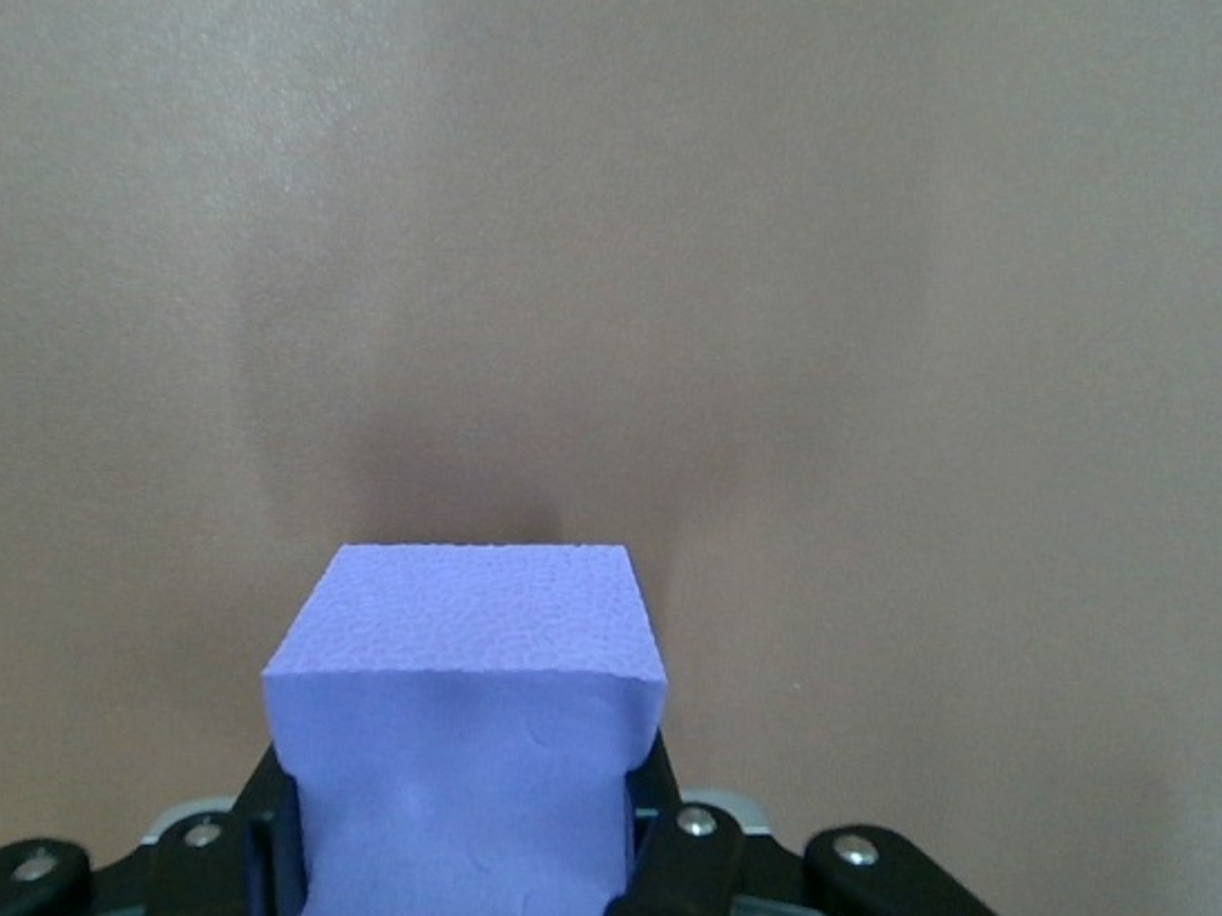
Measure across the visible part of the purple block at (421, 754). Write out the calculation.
Physical size ~ 5.5 cm
Opposite edges: (278, 754), (644, 754)
Apparent size = 644 - 278 = 366 px
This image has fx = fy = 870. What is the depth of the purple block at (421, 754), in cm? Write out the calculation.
Distance = focal length * physical size / apparent size = 870 * 5.5 / 366 = 13.1 cm
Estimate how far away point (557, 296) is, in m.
0.185
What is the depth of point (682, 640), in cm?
19.9
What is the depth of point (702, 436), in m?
0.192
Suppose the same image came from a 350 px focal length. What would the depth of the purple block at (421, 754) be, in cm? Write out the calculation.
Distance = focal length * physical size / apparent size = 350 * 5.5 / 366 = 5.3 cm
